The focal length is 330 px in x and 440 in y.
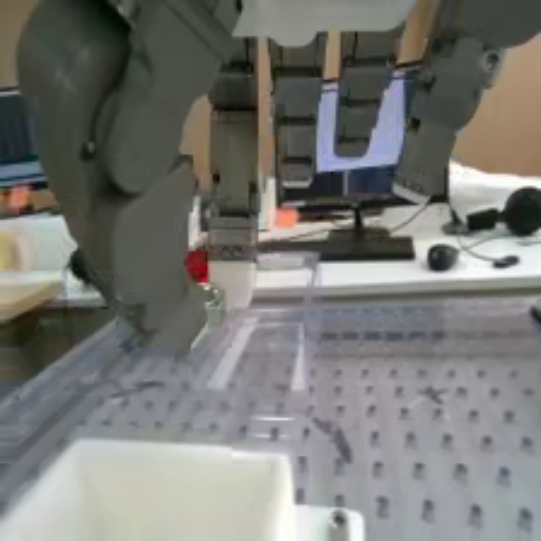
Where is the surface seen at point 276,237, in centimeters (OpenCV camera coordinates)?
(0.9, -8.7, 121.7)

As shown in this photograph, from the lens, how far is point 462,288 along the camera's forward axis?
68.5 cm

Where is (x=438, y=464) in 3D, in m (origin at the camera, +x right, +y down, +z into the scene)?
(0.106, 0.095, 0.212)

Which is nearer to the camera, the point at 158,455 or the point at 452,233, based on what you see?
the point at 158,455

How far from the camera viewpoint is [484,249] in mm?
852

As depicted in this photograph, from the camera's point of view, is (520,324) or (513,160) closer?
(520,324)

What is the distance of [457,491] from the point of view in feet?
0.639

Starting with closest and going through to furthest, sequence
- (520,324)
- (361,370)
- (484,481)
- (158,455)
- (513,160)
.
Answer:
1. (158,455)
2. (484,481)
3. (361,370)
4. (520,324)
5. (513,160)

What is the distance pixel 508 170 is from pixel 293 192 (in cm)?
202.2

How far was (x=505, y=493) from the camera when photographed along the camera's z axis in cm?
19.0

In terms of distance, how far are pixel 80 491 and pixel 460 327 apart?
368mm

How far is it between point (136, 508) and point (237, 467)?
0.054 m

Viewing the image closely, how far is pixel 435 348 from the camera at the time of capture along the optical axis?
0.334m

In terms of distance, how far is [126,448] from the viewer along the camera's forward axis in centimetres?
16.0

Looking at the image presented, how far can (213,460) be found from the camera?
154mm

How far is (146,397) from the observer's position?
0.316 m

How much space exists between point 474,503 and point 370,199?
92.0 centimetres
